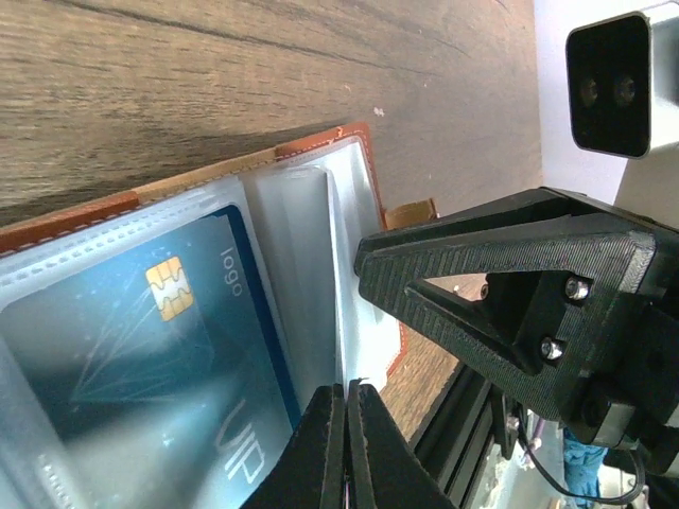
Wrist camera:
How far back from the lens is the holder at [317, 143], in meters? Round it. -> Maybe 0.13m.
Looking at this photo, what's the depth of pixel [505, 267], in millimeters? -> Somewhere near 122mm.
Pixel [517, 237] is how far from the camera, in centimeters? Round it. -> Approximately 12cm.
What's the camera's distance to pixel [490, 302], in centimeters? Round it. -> It's about 16cm away.
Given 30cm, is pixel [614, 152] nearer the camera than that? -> yep
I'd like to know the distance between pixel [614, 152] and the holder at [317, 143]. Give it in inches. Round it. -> It's about 4in.
